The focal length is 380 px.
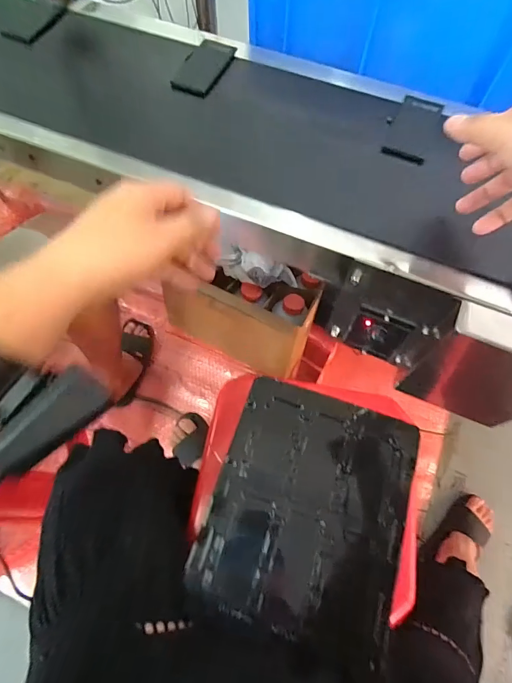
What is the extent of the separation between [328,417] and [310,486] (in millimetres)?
86

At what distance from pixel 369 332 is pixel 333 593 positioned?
280 mm

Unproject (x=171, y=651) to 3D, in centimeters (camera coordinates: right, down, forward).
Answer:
(-8.1, 29.7, 36.6)

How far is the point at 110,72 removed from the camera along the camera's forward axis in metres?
0.535

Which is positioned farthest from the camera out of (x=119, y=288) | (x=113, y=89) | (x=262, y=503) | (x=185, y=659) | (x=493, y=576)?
(x=493, y=576)

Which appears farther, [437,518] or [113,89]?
[437,518]

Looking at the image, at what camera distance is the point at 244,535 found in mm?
432

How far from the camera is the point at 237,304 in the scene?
34.81 inches

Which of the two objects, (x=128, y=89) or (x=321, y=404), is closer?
(x=321, y=404)

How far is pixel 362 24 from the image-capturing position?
1.758 feet

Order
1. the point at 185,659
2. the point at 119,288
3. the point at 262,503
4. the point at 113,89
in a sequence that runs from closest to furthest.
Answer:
the point at 119,288 → the point at 185,659 → the point at 262,503 → the point at 113,89

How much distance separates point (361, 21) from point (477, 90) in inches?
7.41

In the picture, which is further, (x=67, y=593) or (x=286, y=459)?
(x=286, y=459)

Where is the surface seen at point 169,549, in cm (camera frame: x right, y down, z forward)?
(-9.5, 22.7, 41.8)

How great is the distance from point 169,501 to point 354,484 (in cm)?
21.9

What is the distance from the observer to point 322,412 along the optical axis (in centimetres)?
48.6

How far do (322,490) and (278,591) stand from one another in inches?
4.50

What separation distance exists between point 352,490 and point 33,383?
1.223 feet

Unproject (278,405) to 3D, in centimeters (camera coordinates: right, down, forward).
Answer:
(2.8, 8.0, 48.4)

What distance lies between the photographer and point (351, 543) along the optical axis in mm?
426

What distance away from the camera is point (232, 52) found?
0.457 meters

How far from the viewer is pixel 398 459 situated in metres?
0.459

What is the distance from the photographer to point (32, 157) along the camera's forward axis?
16.88 inches
